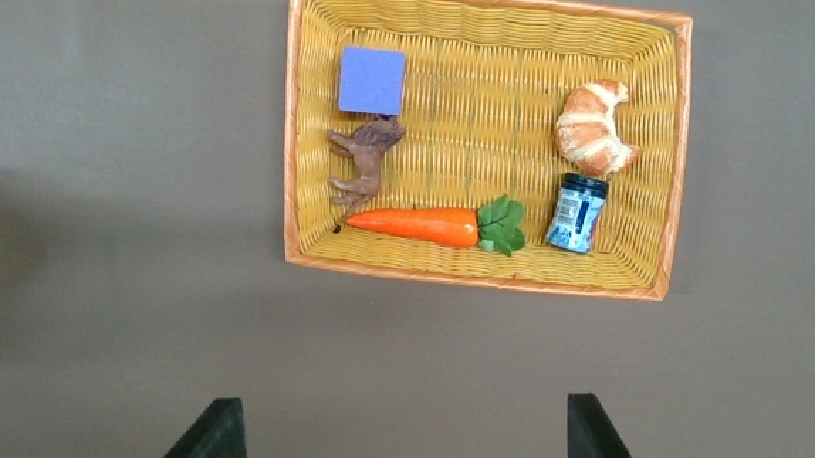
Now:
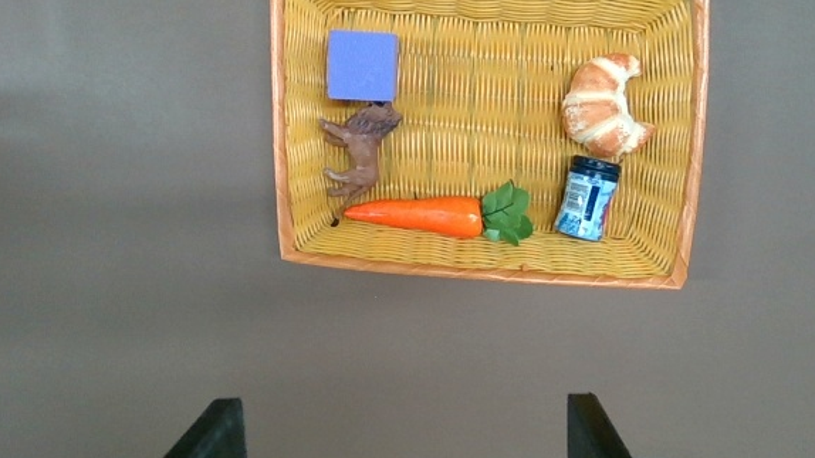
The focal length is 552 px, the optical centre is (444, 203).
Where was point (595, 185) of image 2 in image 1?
[585, 200]
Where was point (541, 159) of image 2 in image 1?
[534, 176]
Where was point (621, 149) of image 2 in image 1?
[609, 168]
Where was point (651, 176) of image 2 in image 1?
[636, 194]
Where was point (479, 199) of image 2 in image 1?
[475, 211]
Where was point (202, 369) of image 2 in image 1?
[198, 370]
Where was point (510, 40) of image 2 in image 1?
[509, 64]
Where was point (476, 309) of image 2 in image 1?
[468, 317]
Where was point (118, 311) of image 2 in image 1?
[118, 310]
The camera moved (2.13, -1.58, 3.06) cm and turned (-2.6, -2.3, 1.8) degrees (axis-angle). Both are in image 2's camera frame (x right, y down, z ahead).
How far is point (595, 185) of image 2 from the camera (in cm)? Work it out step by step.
Same point in image 1: (585, 200)
Lens distortion: small
Corrected for the turn = (585, 200) rotated by (2.6, 2.3, -1.8) degrees = (609, 170)
Shift in y = 170 - 185 = -15 px
Pixels from centre = 170 - 203 = -33 px
Depth = (focal length · move down - pixels from centre · move ahead) / shift = (552 · (-1.58) - (-33) · 3.06) / (-15) = (-872.16 - (-100.98)) / (-15) = -771.18 / (-15) = 51.4 cm
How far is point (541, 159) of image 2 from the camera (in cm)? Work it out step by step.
Same point in image 1: (534, 176)
Lens distortion: small
Corrected for the turn = (534, 176) rotated by (2.6, 2.3, -1.8) degrees = (556, 147)
Shift in x = 556 - 541 = 15 px
Pixels from centre = 556 - 444 = 112 px
Depth = (focal length · move right - pixels from centre · move ahead) / shift = (552 · 2.13 - 112 · 3.06) / 15 = (1175.76 - 342.72) / 15 = 833.04 / 15 = 55.5 cm
